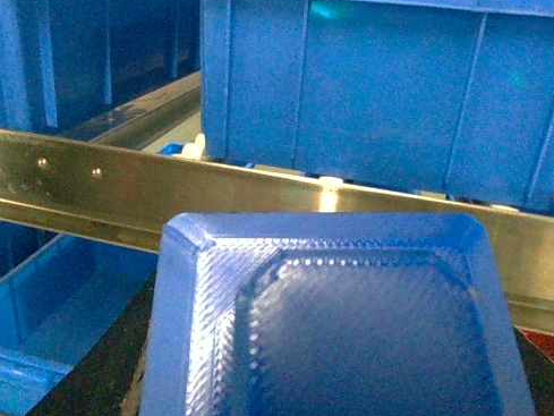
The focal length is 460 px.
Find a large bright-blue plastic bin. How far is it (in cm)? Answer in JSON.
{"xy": [290, 315], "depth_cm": 6.5}
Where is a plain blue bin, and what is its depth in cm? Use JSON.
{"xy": [20, 336], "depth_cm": 89.6}
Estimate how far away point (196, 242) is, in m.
0.069
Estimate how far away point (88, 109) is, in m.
0.499
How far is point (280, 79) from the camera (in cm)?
39.9
